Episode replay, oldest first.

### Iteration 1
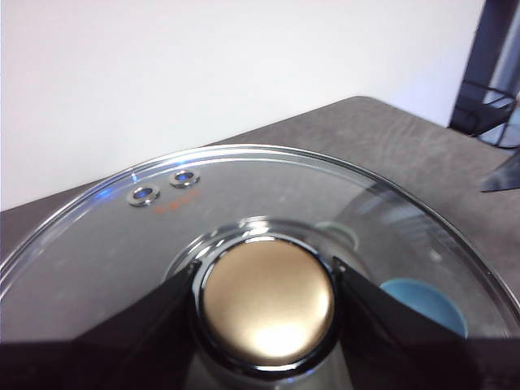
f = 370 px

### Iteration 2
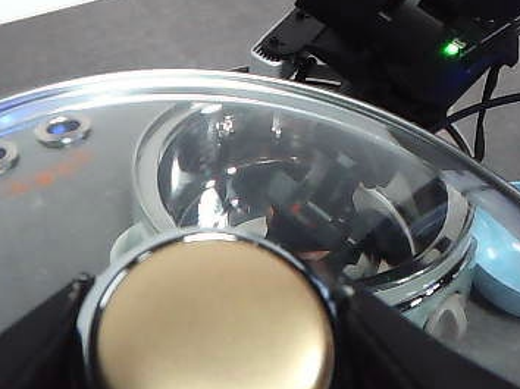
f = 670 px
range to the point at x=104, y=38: 818 mm.
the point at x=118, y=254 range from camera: 175 mm.
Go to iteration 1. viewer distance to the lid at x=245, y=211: 181 mm.
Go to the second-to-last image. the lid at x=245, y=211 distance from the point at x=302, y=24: 863 mm.
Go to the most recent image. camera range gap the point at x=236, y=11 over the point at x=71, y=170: 687 mm.
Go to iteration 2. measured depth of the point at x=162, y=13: 865 mm.
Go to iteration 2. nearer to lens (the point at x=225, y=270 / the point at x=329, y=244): The point at x=225, y=270.
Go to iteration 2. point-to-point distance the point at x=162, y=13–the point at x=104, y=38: 92 mm.
